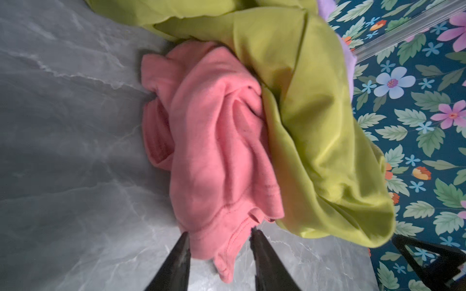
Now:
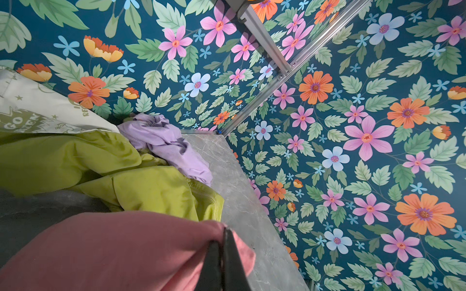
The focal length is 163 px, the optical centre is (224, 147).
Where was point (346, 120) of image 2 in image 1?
out of view
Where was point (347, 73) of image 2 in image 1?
out of view
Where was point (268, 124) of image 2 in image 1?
[408, 73]
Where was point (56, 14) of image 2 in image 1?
out of view
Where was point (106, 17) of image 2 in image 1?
out of view
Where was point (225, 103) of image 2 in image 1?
[361, 19]
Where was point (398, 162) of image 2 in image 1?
out of view
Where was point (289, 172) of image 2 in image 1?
[414, 153]
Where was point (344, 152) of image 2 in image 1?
out of view
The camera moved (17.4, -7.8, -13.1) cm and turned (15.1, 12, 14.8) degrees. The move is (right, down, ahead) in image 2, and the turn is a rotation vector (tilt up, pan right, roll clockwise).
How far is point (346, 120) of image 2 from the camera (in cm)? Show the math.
Match in image 1: out of view, so can't triangulate
Depth by eye ≈ 59.4 cm
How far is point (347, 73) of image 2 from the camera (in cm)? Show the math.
Match in image 1: out of view, so can't triangulate
Depth by eye ≈ 58.5 cm
